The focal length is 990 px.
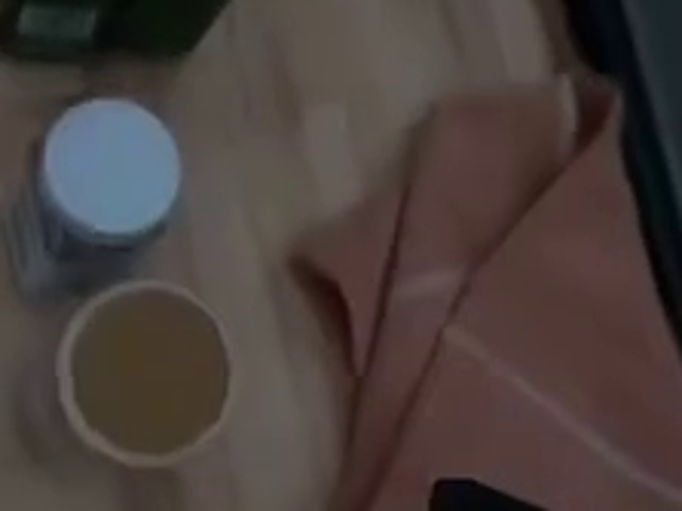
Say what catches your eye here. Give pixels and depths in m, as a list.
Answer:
- tan-lidded jar (145,371): 0.300 m

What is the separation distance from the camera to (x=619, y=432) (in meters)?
0.482

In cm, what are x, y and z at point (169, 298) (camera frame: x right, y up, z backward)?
(-5.3, -1.3, -30.8)

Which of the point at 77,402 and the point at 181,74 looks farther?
the point at 181,74

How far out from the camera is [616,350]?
49.0 cm

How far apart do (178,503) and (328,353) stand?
96mm

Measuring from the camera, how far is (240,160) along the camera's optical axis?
453 millimetres

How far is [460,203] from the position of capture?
1.569ft

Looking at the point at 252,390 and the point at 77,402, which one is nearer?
the point at 77,402

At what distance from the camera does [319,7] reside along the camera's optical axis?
488 mm

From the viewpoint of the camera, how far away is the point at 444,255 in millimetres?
469

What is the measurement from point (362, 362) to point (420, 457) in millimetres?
47

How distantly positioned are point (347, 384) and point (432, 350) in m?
0.039

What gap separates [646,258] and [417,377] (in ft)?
0.438

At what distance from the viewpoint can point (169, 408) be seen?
0.301m

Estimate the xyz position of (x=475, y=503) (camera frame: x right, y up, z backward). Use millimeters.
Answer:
(13, -24, -101)

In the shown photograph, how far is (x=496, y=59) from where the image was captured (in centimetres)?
52.6

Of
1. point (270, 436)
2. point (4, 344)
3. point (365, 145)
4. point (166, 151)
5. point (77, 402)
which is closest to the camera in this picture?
point (77, 402)
